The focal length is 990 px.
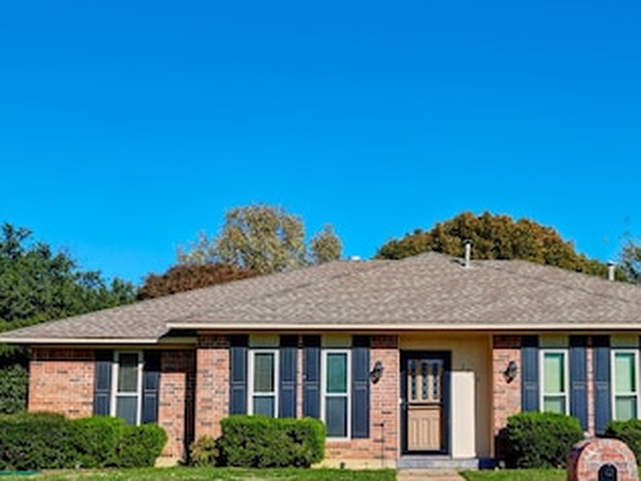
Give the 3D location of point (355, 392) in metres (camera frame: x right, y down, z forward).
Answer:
(0.68, 2.87, 18.67)

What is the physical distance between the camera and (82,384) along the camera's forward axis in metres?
20.4

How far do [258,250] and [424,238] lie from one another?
10932mm

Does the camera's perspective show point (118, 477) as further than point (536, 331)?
No

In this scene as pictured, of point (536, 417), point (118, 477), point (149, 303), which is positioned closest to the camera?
point (118, 477)

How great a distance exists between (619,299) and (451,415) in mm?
4356

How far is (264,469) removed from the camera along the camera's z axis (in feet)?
54.7

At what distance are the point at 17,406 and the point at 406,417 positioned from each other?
1259cm

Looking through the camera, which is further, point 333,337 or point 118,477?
point 333,337

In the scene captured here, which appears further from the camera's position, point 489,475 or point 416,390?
point 416,390

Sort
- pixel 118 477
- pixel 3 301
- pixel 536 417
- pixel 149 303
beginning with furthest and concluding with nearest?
pixel 3 301, pixel 149 303, pixel 536 417, pixel 118 477

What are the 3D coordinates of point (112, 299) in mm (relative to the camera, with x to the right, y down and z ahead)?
(-8455, 2409, 41393)

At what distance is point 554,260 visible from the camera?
44303 millimetres

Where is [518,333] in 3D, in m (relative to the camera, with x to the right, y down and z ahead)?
(3.77, 1.78, 18.58)

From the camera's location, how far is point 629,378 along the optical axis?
18.4 metres

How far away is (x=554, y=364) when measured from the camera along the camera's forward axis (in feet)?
61.0

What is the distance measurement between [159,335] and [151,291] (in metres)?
23.9

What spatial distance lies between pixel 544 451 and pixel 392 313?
12.8 feet

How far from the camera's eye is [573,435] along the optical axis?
17299 mm

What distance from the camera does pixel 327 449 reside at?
18525 mm

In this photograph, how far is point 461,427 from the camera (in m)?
19.0

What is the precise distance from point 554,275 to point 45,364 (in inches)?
472

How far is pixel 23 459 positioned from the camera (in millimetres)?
17890
